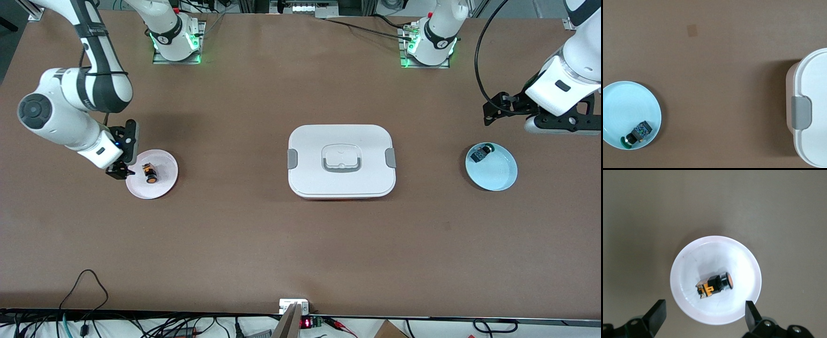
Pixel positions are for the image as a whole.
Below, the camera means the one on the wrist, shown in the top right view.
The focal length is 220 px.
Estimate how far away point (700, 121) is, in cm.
58.3
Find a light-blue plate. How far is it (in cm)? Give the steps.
Position in the image: (617, 110)
Endpoints: (626, 81), (626, 149)
Size in pixels = 149 - 81 = 68 px
Actual size ≈ 17.8 cm
Depth = focal length * actual size / size in pixels = 220 * 17.8 / 68 = 57.6 cm
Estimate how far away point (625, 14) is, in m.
0.56
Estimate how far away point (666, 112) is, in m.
0.58
